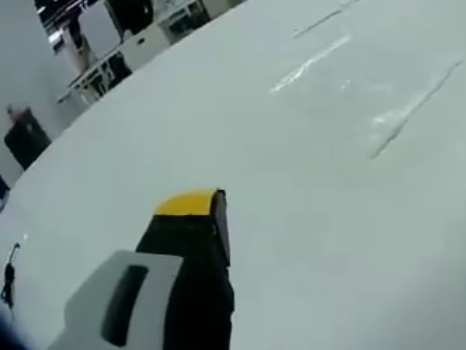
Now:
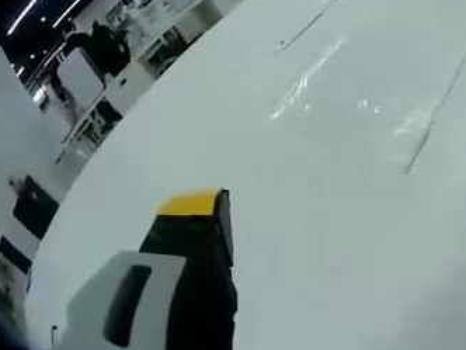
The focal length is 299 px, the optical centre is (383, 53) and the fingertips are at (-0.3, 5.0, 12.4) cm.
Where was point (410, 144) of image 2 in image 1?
[385, 134]
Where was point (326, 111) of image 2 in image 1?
[319, 95]
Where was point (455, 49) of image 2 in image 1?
[448, 60]
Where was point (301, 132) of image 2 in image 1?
[291, 110]
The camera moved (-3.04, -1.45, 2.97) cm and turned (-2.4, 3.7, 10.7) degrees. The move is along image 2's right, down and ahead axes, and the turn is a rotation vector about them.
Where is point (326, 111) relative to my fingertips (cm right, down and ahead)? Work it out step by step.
Match in image 1: (319, 95)
Lens distortion: small
Corrected for the turn = (319, 95) rotated by (2.4, -3.7, -10.7) degrees = (307, 96)
Shift in x = 307 - 326 = -19 px
Pixels from centre = 307 - 383 = -76 px
Depth = (focal length × move right - pixels from centre × move ahead) / shift = (299 × (-3.04) - (-76) × 2.97) / (-19) = (-908.96 - (-225.72)) / (-19) = -683.24 / (-19) = 36.0 cm
Right of the camera ≈ -7.0 cm
Down from the camera ≈ 7.1 cm
Offset = (right, down, depth) - fingertips = (-7.0, 7.1, 36.0) - (-0.3, 5.0, 12.4) = (-6.7, 2.1, 23.6) cm
Would closing now pinch that exact spot? no
